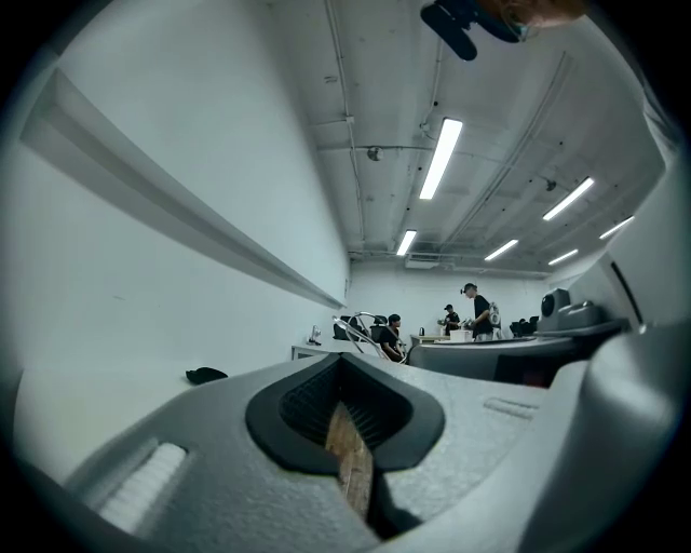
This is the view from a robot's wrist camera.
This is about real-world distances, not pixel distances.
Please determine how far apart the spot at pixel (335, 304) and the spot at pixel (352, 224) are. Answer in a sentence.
Between the spot at pixel (335, 304) and the spot at pixel (352, 224), the distance is 1.87 m.
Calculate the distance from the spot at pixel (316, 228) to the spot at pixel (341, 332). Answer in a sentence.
Going straight from the spot at pixel (316, 228) to the spot at pixel (341, 332) covers 1.85 m.
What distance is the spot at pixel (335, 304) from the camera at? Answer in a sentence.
In this image, the depth of the spot at pixel (335, 304) is roughly 3.80 m.
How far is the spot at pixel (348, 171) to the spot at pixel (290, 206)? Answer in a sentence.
The spot at pixel (348, 171) and the spot at pixel (290, 206) sit about 1.39 m from each other.
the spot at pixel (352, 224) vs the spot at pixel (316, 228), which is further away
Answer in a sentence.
Comparing how far the spot at pixel (352, 224) and the spot at pixel (316, 228) are from the camera, the farther is the spot at pixel (352, 224).
